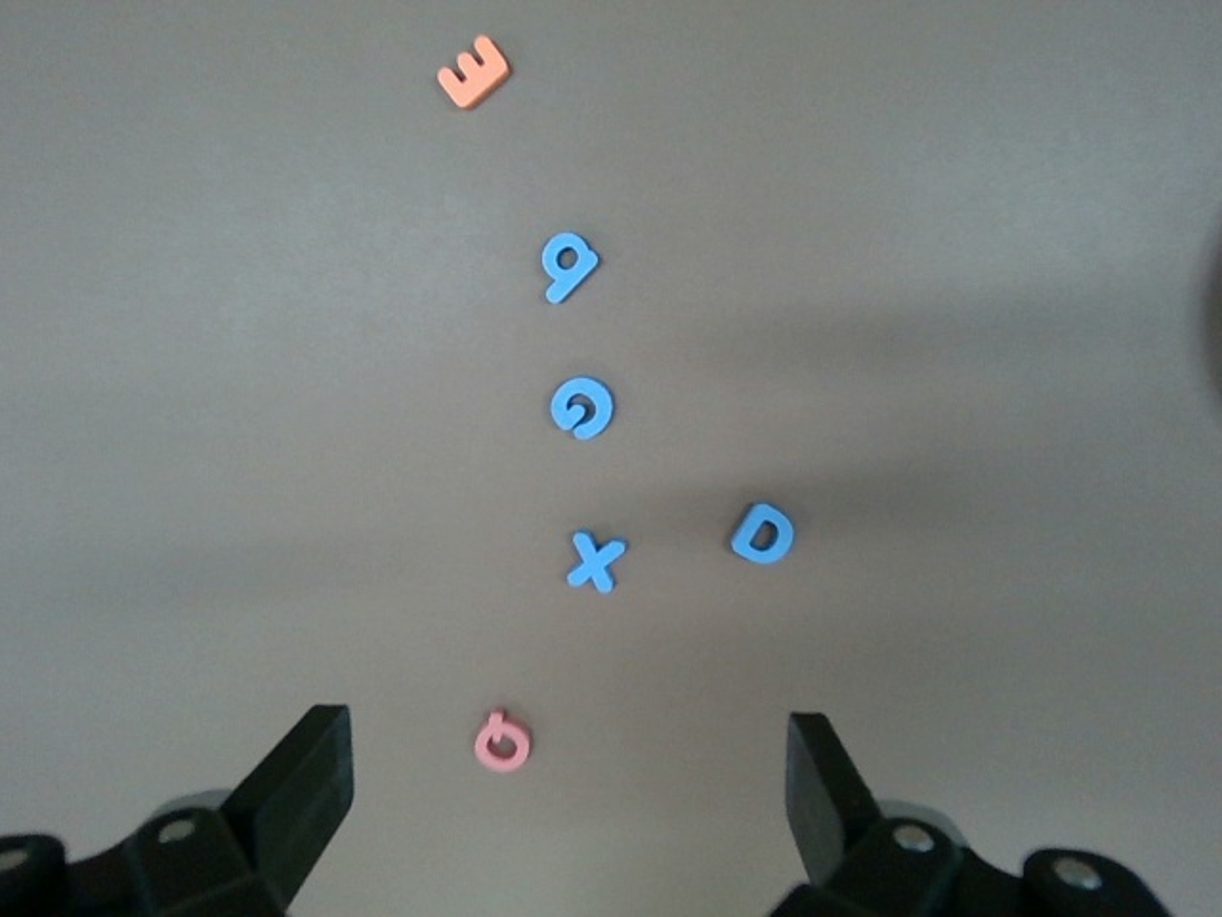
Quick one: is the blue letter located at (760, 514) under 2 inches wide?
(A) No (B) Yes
B
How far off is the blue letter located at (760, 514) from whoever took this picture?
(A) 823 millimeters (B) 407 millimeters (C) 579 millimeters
B
